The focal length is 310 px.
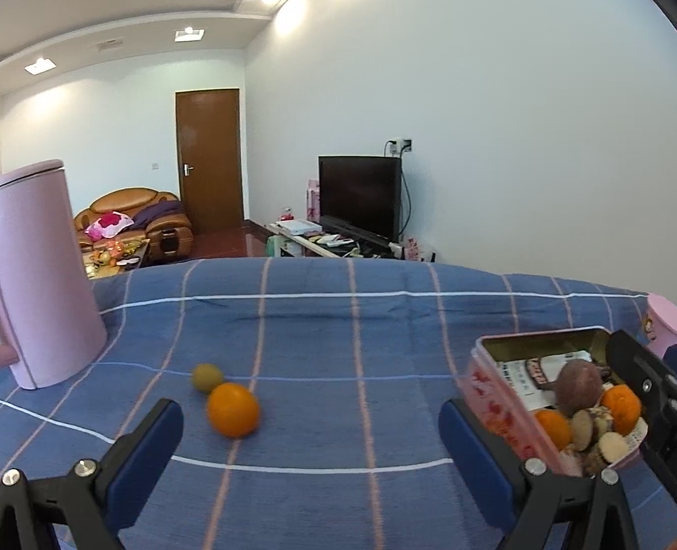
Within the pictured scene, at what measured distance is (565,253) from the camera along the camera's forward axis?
3.033ft

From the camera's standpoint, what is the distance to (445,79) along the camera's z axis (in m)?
1.217

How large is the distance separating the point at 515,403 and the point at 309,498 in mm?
140

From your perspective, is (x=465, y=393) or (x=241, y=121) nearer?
(x=465, y=393)

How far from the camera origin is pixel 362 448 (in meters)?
0.179

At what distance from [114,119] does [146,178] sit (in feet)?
3.263

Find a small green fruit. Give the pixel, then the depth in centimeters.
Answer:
(206, 375), 21.6 centimeters

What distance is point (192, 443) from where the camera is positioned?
6.64 inches

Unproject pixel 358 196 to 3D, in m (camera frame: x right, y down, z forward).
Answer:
(0.117, -0.454, 1.747)

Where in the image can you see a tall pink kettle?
[23, 276]

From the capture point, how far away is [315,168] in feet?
7.922

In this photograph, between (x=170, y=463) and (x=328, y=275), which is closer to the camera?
(x=170, y=463)

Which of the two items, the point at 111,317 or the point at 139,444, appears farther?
the point at 111,317

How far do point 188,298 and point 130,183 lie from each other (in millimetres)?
3995

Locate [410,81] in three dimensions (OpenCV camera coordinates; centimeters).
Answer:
(40.5, -104.9, 139.8)

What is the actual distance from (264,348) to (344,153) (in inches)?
78.61

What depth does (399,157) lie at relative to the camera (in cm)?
144.3

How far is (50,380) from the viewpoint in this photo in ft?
0.627

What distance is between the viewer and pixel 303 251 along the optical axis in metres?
2.037
